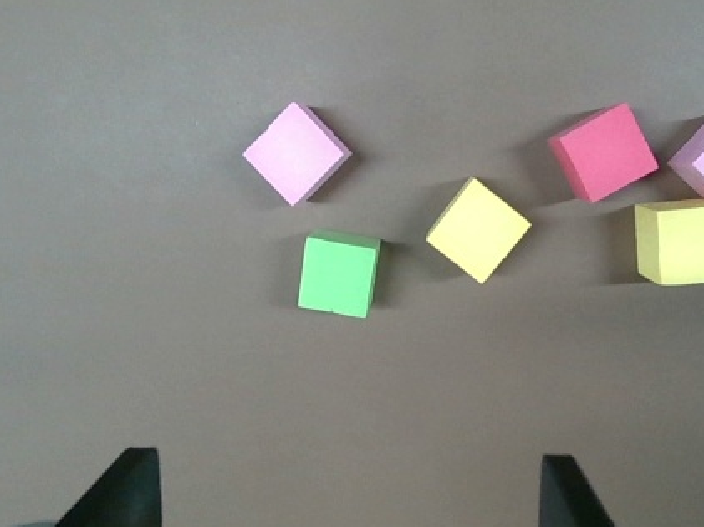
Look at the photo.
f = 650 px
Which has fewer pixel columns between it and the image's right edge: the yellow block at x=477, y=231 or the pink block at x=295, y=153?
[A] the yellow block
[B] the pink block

[A] the yellow block

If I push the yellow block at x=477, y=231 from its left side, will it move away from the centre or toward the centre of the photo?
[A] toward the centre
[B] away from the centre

[B] away from the centre

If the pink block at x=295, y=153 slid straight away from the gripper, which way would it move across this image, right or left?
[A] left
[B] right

[A] left

